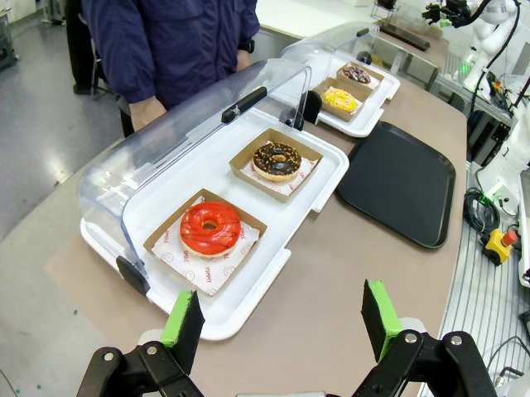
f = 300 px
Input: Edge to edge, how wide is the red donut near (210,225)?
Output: 93 mm
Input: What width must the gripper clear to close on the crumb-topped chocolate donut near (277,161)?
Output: 92 mm
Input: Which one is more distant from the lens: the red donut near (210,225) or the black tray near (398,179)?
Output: the black tray
